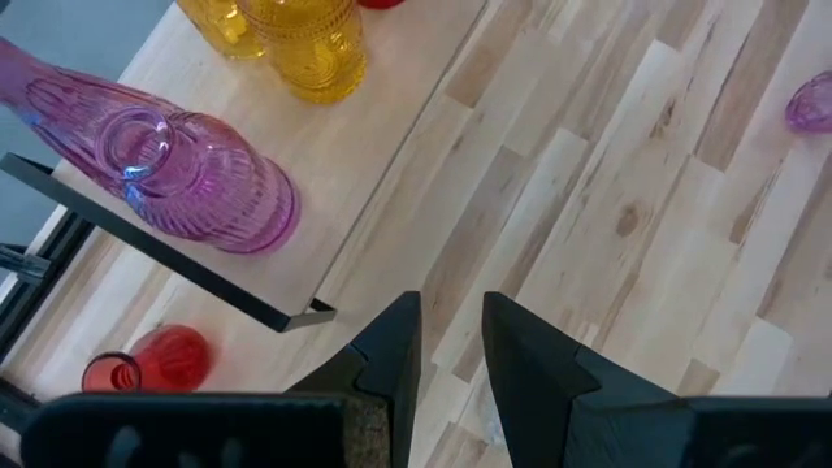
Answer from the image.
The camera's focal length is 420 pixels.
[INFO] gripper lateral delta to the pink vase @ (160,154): left by 11.3 centimeters
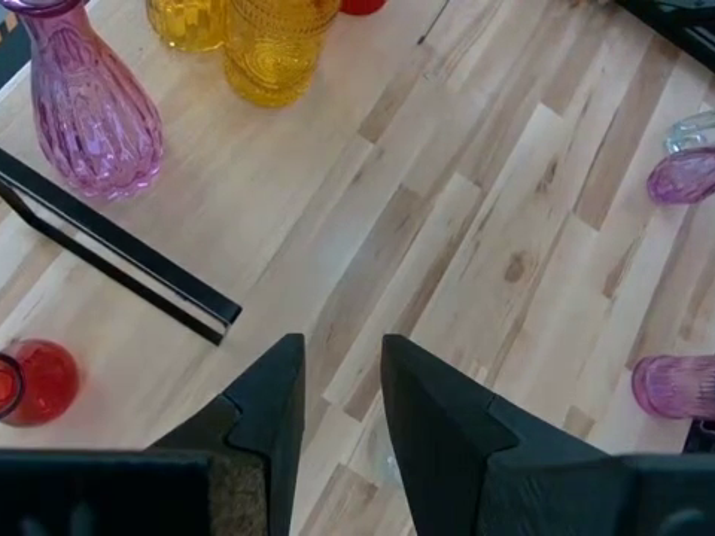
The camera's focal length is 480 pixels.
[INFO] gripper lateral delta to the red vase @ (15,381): left by 19.9 centimeters
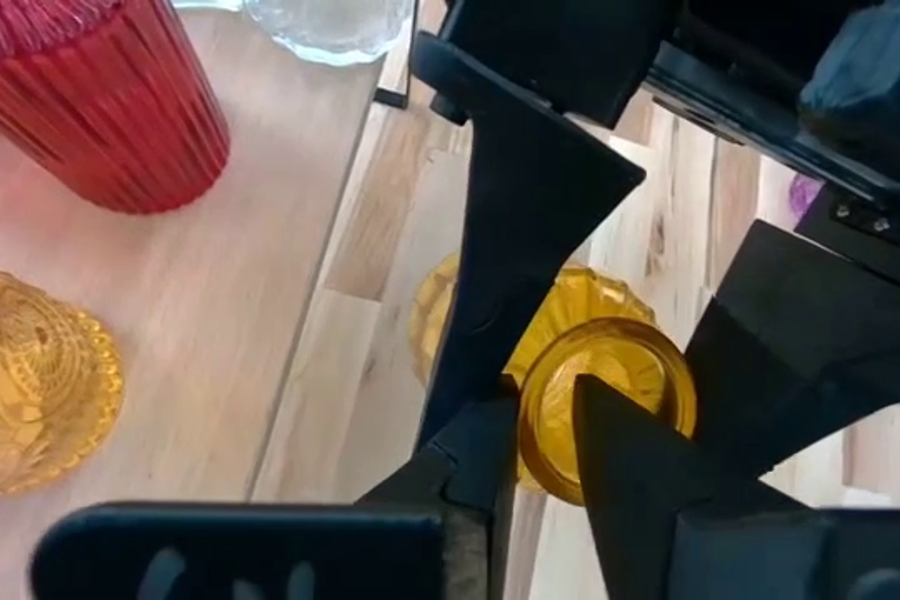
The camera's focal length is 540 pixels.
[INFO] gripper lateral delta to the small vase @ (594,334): right by 0.7 centimeters
